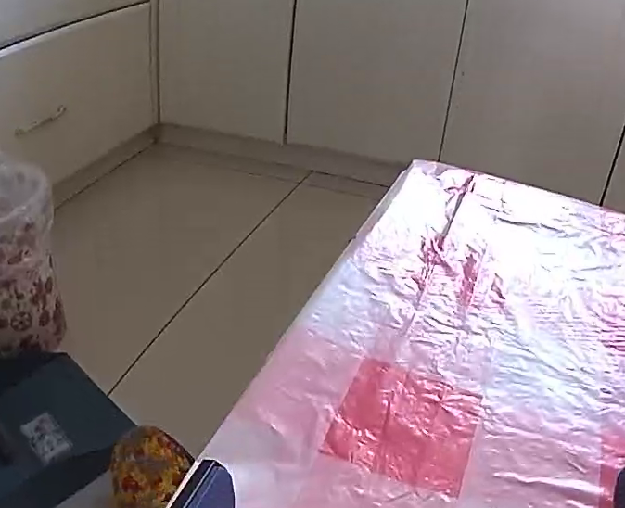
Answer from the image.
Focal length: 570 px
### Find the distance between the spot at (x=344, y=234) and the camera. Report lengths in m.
About 1.180 m

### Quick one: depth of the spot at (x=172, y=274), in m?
About 1.049 m

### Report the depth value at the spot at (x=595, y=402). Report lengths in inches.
About 9.0 in

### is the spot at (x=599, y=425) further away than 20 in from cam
No

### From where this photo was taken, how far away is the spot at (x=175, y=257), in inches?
About 43.1 in

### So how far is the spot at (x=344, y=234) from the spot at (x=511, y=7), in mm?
About 577 mm

